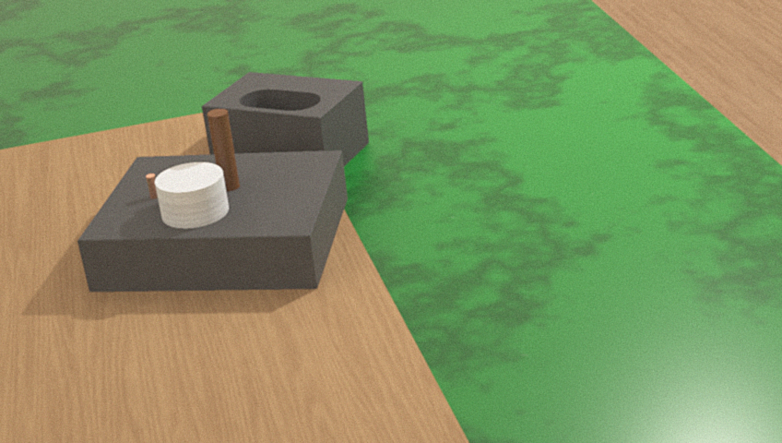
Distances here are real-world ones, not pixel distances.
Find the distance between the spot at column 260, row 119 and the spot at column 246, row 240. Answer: 15.3 cm
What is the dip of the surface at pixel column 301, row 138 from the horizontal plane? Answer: 90°
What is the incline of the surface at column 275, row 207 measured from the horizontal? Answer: 0°
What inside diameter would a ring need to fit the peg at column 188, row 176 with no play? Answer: 3.9 cm
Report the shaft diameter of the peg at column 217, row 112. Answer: 1.2 cm
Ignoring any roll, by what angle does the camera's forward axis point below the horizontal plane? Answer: 28°
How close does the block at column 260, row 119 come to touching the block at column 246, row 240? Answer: 2.5 cm
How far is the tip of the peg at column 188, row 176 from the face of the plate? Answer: 2.3 cm
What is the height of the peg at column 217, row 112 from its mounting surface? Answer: 4.9 cm
